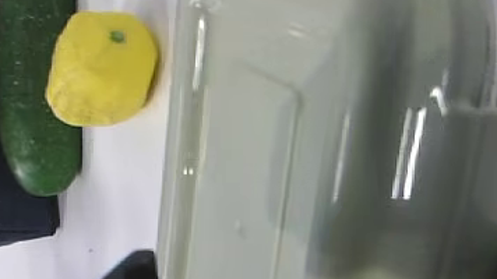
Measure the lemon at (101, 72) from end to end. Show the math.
Actual size ~ 5.4 cm
Endpoints: (92, 124), (113, 13)
Apparent size = sqrt((113 - 92)**2 + (124 - 13)**2) = 113 px
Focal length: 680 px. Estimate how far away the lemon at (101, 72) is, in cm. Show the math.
Distance = focal length * actual size / apparent size = 680 * 5.4 / 113 = 32.5 cm
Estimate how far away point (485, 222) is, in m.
0.11
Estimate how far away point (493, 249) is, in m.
0.12
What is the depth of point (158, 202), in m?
0.33
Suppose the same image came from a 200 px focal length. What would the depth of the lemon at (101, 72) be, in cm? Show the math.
Distance = focal length * actual size / apparent size = 200 * 5.4 / 113 = 9.6 cm
